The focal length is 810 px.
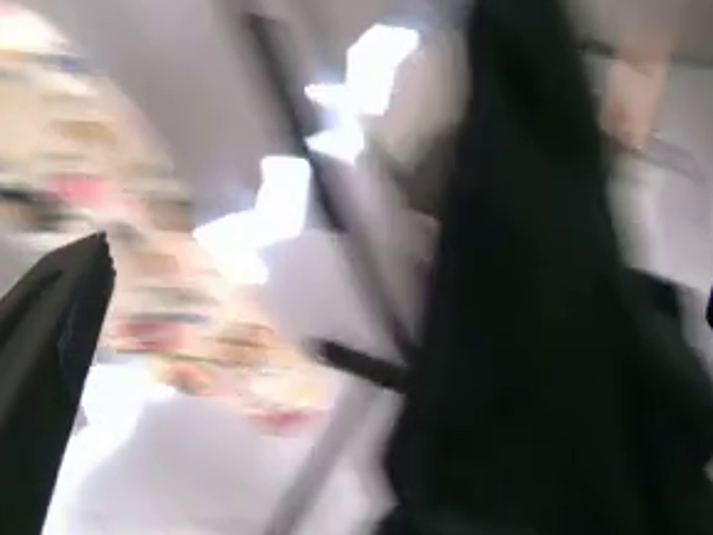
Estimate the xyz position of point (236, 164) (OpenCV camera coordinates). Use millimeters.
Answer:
(-230, -198, 1550)

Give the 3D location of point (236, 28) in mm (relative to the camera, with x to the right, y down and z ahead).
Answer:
(-216, -431, 1453)

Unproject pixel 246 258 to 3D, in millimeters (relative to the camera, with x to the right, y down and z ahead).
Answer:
(-212, -17, 1550)

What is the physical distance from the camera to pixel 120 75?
126.6cm

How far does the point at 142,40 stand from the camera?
128.6cm

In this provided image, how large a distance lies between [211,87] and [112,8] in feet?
0.856

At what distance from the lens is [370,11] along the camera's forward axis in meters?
1.773

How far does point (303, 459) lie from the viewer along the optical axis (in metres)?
1.309

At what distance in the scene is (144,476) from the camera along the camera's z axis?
1.331 m

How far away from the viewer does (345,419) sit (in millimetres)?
1338

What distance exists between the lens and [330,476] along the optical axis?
4.209 feet

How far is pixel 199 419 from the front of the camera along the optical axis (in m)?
1.377

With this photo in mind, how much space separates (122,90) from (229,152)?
293 millimetres

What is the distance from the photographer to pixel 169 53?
4.405 ft
